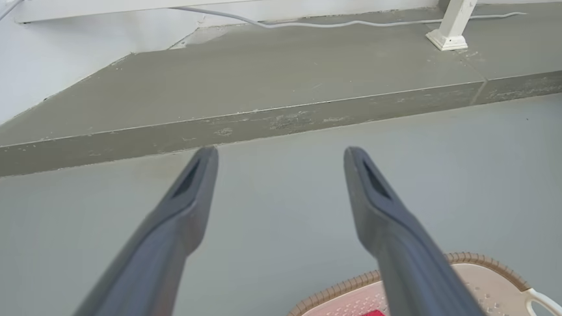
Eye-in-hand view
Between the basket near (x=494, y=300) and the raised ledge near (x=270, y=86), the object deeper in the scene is the raised ledge.
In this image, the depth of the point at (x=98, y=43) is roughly 63.0 cm.
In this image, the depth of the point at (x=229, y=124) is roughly 59.8 cm.
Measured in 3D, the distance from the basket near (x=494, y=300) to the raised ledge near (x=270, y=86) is 48.9 cm.
